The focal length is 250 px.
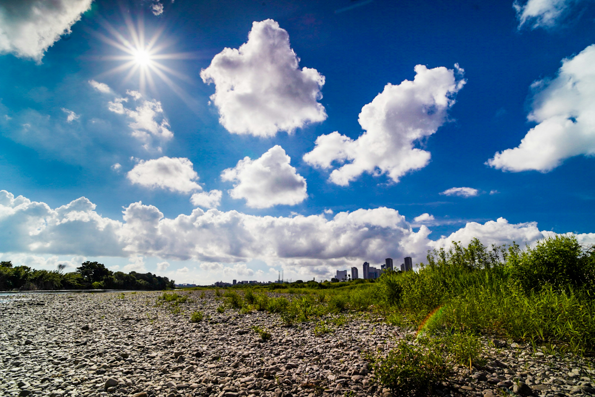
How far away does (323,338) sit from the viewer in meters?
8.95

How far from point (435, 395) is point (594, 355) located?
4014 millimetres

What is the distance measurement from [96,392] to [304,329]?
22.6 ft

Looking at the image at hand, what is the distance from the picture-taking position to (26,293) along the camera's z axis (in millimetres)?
33656

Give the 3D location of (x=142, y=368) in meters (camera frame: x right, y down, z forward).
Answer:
(-4.46, 4.90, 7.12)

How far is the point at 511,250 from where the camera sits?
385 inches

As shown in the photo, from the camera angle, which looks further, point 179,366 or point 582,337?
point 179,366

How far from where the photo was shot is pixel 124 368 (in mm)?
7082

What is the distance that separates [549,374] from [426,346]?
217cm

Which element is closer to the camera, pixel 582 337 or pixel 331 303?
pixel 582 337

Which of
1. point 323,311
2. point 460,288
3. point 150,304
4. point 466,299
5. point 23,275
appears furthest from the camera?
point 23,275

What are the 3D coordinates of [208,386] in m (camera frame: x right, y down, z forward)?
(-2.12, 4.47, 5.89)

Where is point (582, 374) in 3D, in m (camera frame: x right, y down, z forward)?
(5.51, 3.41, 4.80)

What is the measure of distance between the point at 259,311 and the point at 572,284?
14870 mm

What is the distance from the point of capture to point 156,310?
17.6 metres

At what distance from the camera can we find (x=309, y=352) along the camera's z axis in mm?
7527

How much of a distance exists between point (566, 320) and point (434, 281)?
18.8 feet

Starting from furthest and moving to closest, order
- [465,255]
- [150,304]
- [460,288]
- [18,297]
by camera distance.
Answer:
[18,297] > [150,304] > [465,255] > [460,288]

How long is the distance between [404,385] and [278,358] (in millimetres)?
3764

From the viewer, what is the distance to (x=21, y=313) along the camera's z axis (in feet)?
53.5

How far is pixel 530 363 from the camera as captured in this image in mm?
5395

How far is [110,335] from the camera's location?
35.1 ft

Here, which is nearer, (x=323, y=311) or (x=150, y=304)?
(x=323, y=311)
